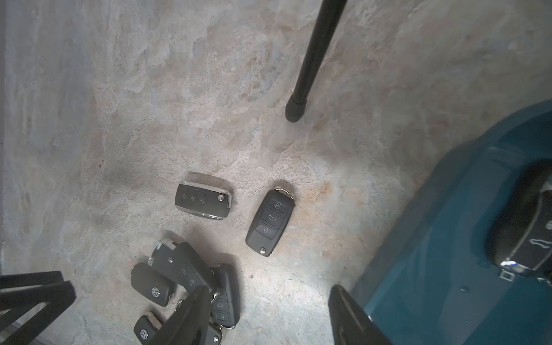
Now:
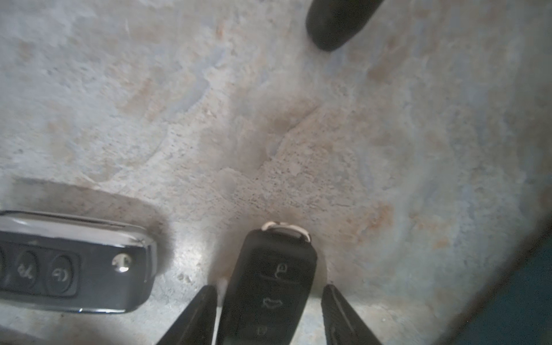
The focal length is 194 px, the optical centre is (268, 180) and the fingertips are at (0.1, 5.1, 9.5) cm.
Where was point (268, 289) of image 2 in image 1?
[270, 212]
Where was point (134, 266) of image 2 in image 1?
[224, 200]
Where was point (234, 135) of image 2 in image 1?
[262, 154]
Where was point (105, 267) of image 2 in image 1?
[215, 199]
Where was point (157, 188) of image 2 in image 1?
[233, 175]
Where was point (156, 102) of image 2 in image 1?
[235, 143]
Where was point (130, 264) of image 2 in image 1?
[223, 199]
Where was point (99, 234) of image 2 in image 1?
[215, 187]
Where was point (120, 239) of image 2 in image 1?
[221, 189]
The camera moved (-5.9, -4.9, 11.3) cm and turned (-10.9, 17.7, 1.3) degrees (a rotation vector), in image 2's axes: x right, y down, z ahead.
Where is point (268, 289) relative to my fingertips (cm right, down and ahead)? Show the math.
Same point in image 1: (270, 212)
Lens distortion: small
With the camera's turn undone = (270, 212) rotated by (10.9, -17.7, -1.3) degrees = (209, 176)
Shift in y = 176 - 289 = -113 px
Pixels from centre = 176 - 180 = -4 px
Depth = (focal length × move down - pixels from centre × move ahead) / shift = (194 × (-4.9) - (-4) × 11.3) / (-113) = (-950.6 - (-45.2)) / (-113) = -905.4 / (-113) = 8.0 cm
Right of the camera ≈ 0.0 cm
Down from the camera ≈ 4.2 cm
Offset = (right, down, depth) - fingertips = (0.0, 4.2, 8.0) - (0.1, 5.1, 9.5) = (-0.1, -0.9, -1.5) cm
If I closed now, would that point be between the fingertips? maybe
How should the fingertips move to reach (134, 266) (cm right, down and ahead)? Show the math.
Same point in image 1: (224, 200)
Lens distortion: small
With the camera's turn undone = (224, 200) rotated by (10.9, -17.7, -1.3) degrees = (154, 165)
Shift in y = 165 - 266 = -101 px
Pixels from centre = 165 - 180 = -15 px
Depth = (focal length × move down - pixels from centre × move ahead) / shift = (194 × (-4.9) - (-15) × 11.3) / (-101) = (-950.6 - (-169.5)) / (-101) = -781.1 / (-101) = 7.7 cm
Right of the camera ≈ -5.4 cm
Down from the camera ≈ 3.2 cm
Offset = (right, down, depth) - fingertips = (-5.4, 3.2, 7.7) - (0.1, 5.1, 9.5) = (-5.5, -1.9, -1.8) cm
If I closed now, would that point be between the fingertips? no
